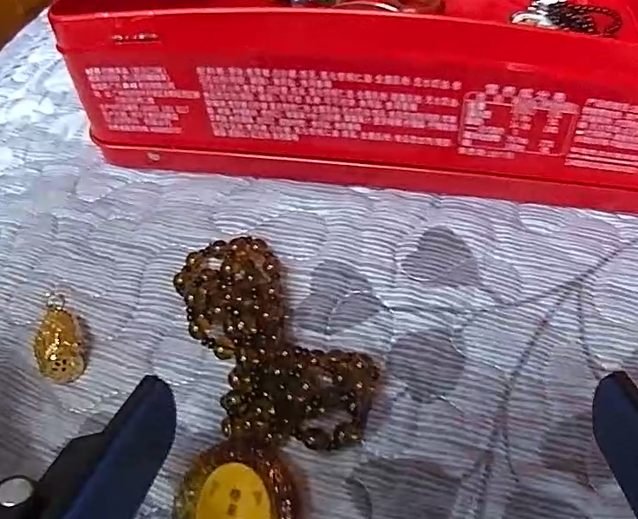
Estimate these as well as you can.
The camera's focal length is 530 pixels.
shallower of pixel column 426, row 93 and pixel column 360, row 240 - Pixel column 426, row 93
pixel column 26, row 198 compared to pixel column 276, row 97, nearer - Pixel column 276, row 97
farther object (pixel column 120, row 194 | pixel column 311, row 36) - Pixel column 120, row 194
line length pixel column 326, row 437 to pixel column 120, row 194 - 11.9 centimeters
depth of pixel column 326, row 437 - 13.5 centimeters
